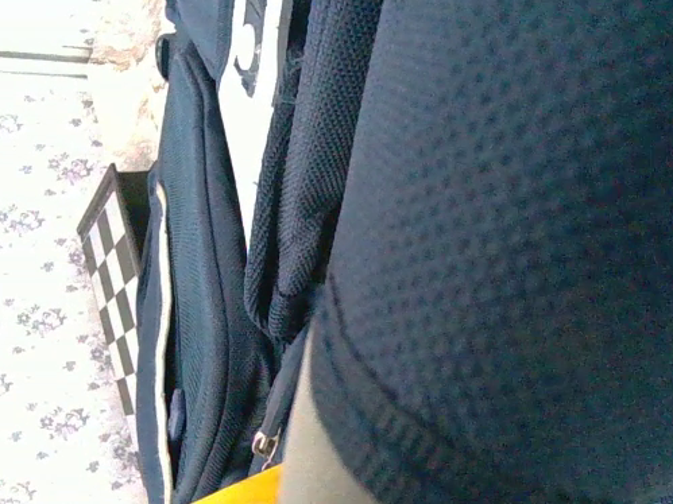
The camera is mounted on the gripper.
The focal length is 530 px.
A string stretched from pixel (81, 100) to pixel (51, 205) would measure 6 inches.
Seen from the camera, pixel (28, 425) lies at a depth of 22 inches.
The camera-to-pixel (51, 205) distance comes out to 24 inches.
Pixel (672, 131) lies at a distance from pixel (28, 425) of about 26 inches.
